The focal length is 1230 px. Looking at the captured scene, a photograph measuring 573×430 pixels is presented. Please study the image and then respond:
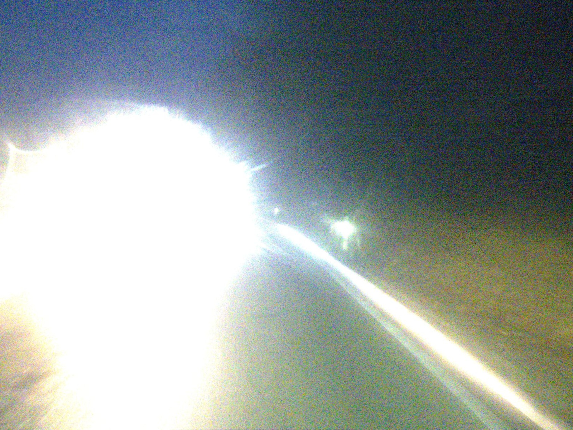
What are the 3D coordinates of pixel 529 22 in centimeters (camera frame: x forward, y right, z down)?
(2814, 556, -437)

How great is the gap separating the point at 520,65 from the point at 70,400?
893 inches

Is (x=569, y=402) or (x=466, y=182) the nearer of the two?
(x=569, y=402)

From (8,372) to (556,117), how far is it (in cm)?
1919

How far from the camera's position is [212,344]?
13.0 metres

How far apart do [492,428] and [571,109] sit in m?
21.2

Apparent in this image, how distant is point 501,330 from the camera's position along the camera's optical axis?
1282 centimetres

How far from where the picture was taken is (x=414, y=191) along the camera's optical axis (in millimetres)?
43768

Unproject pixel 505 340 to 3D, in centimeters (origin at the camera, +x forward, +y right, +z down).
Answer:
(1198, 213, 122)

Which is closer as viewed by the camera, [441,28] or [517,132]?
[517,132]

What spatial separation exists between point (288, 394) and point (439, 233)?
19000mm

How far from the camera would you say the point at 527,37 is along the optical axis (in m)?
31.3

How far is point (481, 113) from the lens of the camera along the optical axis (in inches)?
1499

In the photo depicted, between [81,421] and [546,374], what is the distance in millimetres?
3776

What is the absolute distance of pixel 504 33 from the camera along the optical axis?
107 feet

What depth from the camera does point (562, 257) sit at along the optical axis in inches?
651

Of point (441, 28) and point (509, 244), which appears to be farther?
point (441, 28)

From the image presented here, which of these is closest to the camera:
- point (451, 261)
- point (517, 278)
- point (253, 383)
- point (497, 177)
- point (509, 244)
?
point (253, 383)

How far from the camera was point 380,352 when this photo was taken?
12119 millimetres

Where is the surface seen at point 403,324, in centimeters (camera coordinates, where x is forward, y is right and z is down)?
(1489, 141, 131)

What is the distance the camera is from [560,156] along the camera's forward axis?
31.4 meters

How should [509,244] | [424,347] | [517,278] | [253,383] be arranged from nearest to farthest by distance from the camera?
[253,383], [424,347], [517,278], [509,244]

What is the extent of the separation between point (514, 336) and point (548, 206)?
335 inches
